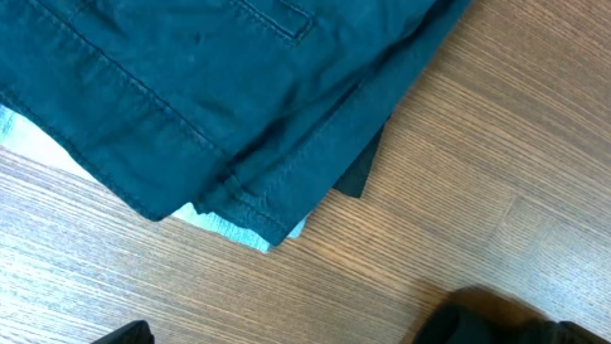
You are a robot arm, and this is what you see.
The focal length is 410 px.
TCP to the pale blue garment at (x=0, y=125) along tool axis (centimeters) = 13
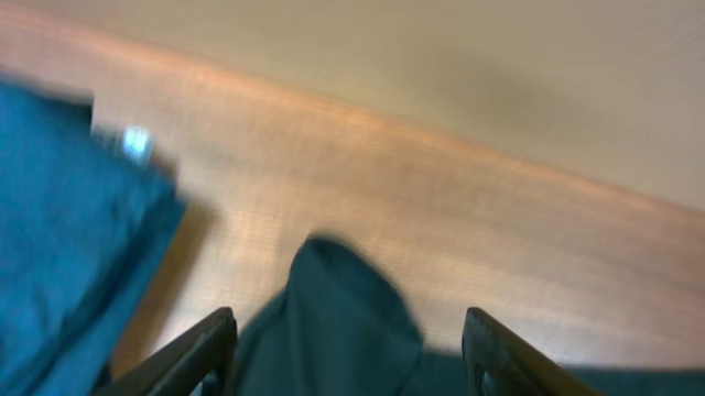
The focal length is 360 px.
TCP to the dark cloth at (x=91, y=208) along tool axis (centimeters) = 13
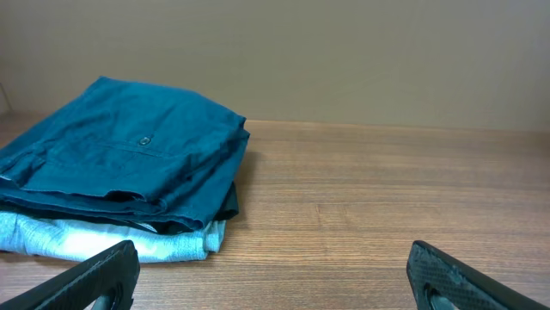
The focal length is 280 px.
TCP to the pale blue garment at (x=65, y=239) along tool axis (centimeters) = 14
